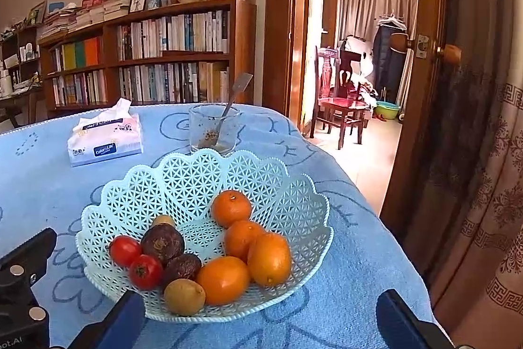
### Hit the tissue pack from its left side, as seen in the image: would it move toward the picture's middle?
yes

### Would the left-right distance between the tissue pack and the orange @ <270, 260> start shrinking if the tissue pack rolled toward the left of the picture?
no

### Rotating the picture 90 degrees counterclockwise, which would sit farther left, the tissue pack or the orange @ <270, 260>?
the tissue pack

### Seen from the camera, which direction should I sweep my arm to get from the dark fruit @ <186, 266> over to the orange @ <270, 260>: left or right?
right

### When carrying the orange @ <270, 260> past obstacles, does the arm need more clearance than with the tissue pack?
no

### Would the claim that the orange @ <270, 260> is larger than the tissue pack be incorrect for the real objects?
yes

